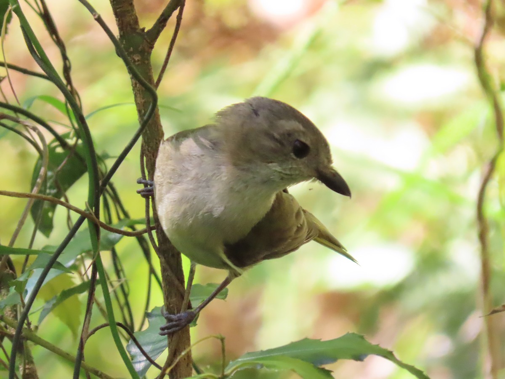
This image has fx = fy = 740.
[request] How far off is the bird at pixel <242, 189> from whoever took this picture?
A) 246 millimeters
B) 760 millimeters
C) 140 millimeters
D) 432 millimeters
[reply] A
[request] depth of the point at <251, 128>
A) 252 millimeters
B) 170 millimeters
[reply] A
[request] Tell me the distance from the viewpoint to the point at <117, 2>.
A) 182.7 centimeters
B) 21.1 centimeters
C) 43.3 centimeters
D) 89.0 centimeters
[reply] B
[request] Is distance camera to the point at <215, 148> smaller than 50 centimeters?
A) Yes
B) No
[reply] A
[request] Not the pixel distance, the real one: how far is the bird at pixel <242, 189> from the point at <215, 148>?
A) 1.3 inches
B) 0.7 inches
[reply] B
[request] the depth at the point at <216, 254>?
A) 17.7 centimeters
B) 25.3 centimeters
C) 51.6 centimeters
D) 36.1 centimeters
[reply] B
